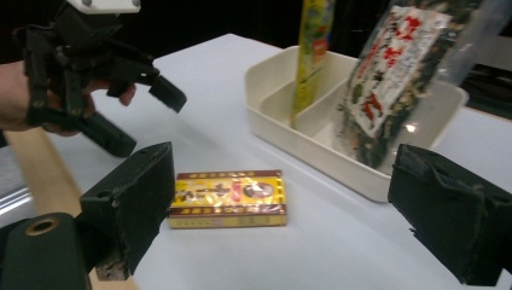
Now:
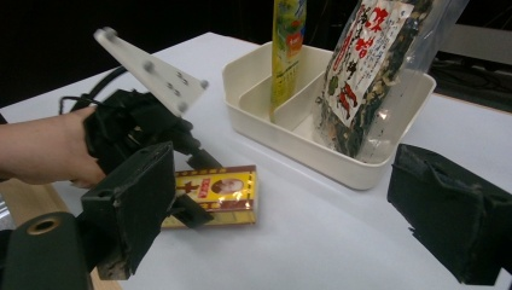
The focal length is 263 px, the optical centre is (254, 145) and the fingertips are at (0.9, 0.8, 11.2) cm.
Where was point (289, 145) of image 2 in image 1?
[308, 152]
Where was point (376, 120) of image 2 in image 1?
[401, 132]
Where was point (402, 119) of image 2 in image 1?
[431, 132]
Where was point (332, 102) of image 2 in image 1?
[355, 110]
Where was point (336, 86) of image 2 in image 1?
[360, 94]
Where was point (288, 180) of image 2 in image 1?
[305, 187]
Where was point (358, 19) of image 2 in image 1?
[386, 27]
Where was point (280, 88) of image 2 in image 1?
[303, 94]
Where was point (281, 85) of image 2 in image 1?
[305, 91]
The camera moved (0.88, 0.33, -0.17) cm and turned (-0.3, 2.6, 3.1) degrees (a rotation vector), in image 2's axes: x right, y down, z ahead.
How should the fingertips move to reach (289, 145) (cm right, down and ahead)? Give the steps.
Match in image 1: (308, 152)
Lens distortion: small
Without the rotation = (308, 152) rotated by (0.3, -2.6, -3.1) degrees = (296, 148)
Shift in x = 296 - 289 = 7 px, too small to triangulate
Depth: about 31.7 cm
Right of the camera = (x - centre x) * depth / focal length = (289 - 254) * 31.7 / 263 = 4.2 cm
Down from the camera = (y - centre y) * depth / focal length = (145 - 145) * 31.7 / 263 = 0.0 cm
Offset = (right, down, depth) - fingertips = (4.2, 0.0, 31.7) - (0.9, 0.8, 11.2) = (3.3, -0.8, 20.5) cm
If I closed now, would that point be between the fingertips? no
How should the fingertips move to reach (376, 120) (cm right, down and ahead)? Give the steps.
Match in image 1: (401, 132)
Lens distortion: small
Without the rotation = (401, 132) rotated by (0.3, -2.6, -3.1) degrees = (385, 124)
Shift in x = 385 - 376 = 9 px, too small to triangulate
Depth: about 24.2 cm
Right of the camera = (x - centre x) * depth / focal length = (376 - 254) * 24.2 / 263 = 11.2 cm
Down from the camera = (y - centre y) * depth / focal length = (120 - 145) * 24.2 / 263 = -2.3 cm
Offset = (right, down, depth) - fingertips = (11.2, -2.3, 24.2) - (0.9, 0.8, 11.2) = (10.3, -3.1, 13.0) cm
If I closed now, would that point be between the fingertips? no
